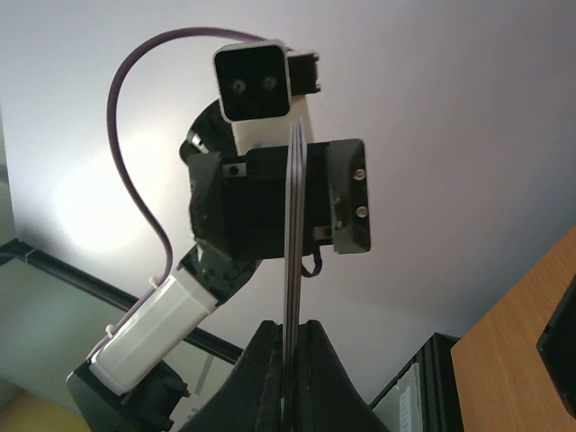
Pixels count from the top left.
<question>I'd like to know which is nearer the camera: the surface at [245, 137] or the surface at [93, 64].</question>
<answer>the surface at [245, 137]</answer>
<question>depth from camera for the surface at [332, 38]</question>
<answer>0.461 m</answer>
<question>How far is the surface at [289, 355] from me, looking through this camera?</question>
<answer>0.075 m</answer>
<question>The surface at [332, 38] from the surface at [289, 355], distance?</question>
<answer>0.471 m</answer>
